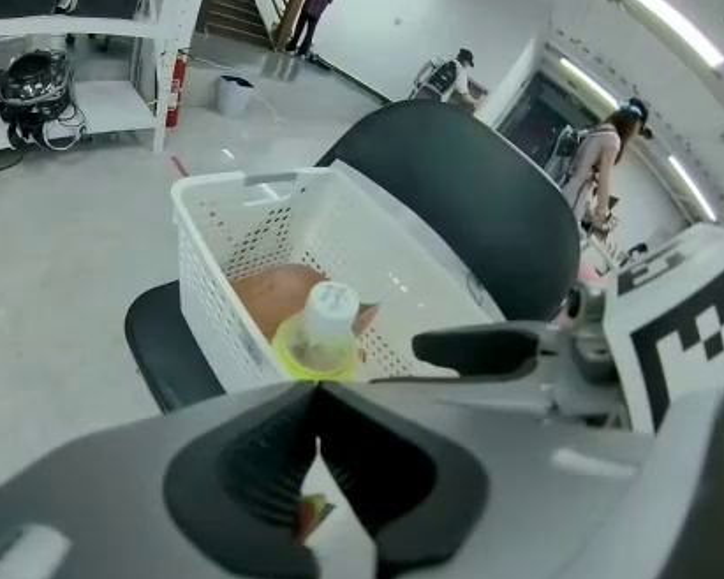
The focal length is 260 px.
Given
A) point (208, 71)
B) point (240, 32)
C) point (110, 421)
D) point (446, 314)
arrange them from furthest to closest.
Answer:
1. point (240, 32)
2. point (208, 71)
3. point (110, 421)
4. point (446, 314)

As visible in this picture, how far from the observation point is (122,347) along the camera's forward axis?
1.813 feet

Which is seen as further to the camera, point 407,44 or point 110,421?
point 407,44

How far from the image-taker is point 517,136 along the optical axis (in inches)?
202.15

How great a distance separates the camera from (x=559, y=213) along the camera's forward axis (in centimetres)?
35.2

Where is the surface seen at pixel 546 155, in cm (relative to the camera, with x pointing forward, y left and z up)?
(503.3, -425.5, 279.3)

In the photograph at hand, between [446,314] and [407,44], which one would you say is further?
[407,44]

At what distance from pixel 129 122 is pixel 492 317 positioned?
1.511 meters

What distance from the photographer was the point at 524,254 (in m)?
0.372

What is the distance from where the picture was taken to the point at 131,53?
2.656ft

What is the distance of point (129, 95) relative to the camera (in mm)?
829

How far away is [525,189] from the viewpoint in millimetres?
362

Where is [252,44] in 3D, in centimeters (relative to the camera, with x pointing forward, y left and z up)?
(265.2, 145.9, 354.6)

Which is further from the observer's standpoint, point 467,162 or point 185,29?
point 185,29

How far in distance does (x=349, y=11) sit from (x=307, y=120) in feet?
10.620

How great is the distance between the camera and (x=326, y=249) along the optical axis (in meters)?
0.433

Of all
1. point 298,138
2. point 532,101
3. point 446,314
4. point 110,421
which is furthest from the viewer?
point 532,101

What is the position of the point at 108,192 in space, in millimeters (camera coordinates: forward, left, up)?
(719, 1005, 363)

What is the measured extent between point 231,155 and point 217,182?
1384mm

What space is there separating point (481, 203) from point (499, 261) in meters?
0.091

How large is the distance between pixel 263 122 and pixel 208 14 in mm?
2305

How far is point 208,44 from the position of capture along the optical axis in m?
1.902

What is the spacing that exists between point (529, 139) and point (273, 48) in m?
5.565
